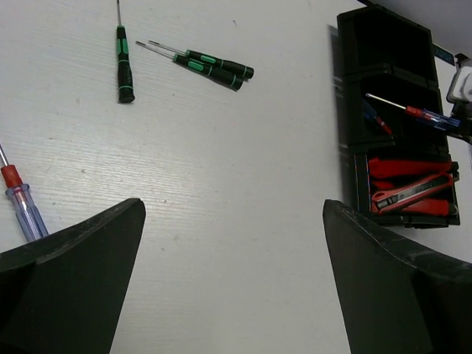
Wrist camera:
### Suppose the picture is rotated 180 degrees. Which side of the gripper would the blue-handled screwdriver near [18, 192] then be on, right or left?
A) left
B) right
B

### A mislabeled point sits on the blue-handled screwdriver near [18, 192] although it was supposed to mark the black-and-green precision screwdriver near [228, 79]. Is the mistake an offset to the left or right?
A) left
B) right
A

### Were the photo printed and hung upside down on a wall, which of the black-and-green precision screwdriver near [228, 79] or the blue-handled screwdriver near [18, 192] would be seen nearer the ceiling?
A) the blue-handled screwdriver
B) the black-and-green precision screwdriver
A

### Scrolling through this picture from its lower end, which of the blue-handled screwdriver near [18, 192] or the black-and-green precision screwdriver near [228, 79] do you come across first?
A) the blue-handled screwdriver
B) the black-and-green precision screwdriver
A

